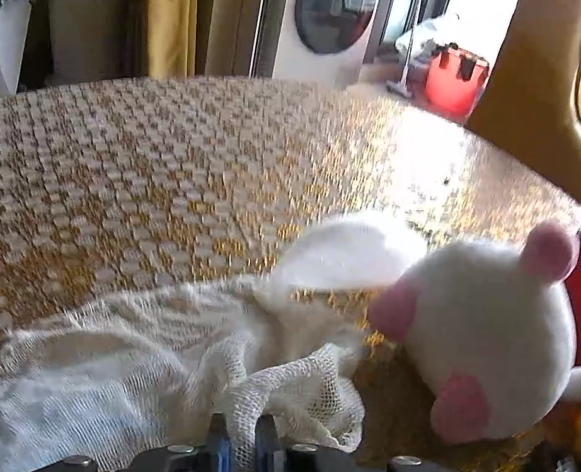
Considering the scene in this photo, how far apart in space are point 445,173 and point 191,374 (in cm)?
37.3

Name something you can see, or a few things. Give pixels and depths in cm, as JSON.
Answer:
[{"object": "white gauze cloth", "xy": [132, 372], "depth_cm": 21.8}, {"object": "patterned tablecloth", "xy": [57, 196], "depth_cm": 32.7}]

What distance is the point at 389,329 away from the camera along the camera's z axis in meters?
0.250

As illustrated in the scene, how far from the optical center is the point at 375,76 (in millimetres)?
2444

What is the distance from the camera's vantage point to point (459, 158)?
0.536 m

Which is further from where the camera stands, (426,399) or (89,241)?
(89,241)

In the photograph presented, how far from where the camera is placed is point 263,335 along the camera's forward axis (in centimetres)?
25.3

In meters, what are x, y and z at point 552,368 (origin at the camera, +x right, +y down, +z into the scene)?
(0.126, 0.057, 0.193)

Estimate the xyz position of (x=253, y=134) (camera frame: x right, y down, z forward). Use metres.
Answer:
(-0.035, -0.101, 0.460)

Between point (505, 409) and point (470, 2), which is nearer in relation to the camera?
point (505, 409)

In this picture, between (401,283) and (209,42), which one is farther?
(209,42)

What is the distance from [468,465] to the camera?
0.221 metres

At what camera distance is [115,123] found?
17.11 inches

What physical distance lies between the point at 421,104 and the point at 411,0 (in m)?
0.625

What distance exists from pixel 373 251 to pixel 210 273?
107 mm

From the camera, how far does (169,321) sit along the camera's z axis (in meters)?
0.253

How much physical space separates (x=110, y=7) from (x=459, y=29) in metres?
1.957

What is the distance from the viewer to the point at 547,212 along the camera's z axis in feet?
1.614
